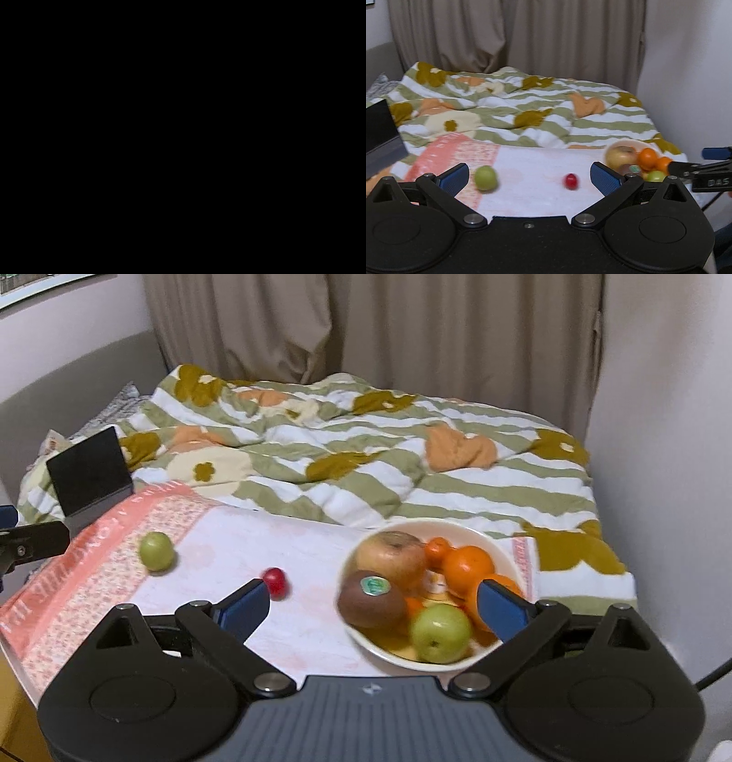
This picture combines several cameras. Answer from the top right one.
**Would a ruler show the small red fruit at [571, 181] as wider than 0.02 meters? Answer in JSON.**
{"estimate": true}

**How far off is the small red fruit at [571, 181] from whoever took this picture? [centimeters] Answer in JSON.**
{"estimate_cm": 37.2}

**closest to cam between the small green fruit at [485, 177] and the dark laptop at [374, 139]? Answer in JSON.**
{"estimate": "small green fruit"}

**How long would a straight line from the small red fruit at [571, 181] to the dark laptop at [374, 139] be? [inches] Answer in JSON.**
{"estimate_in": 36.1}

